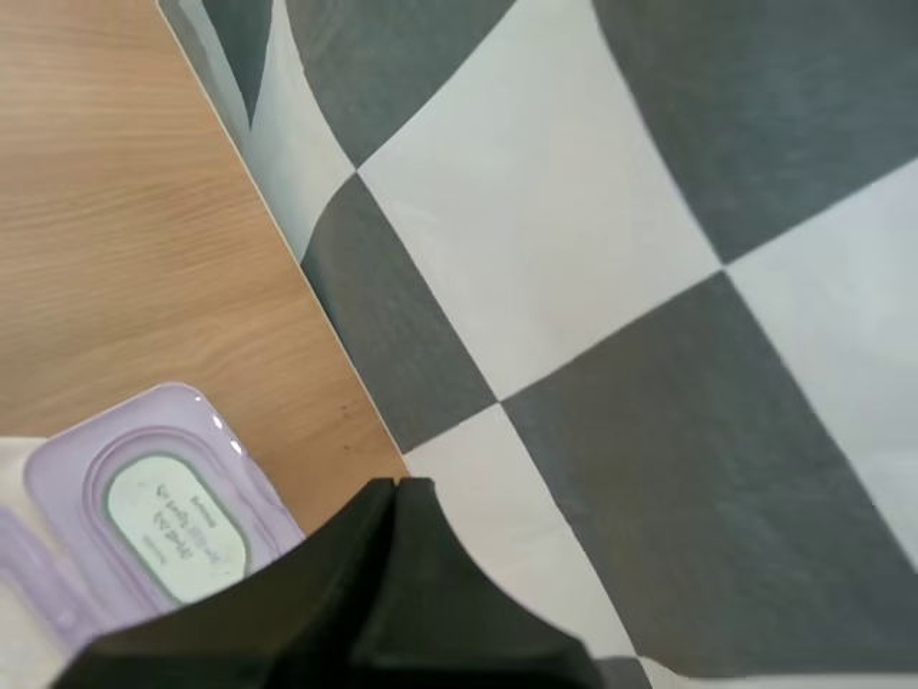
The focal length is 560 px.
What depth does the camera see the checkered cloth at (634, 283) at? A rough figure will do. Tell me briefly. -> It's 225 mm away.
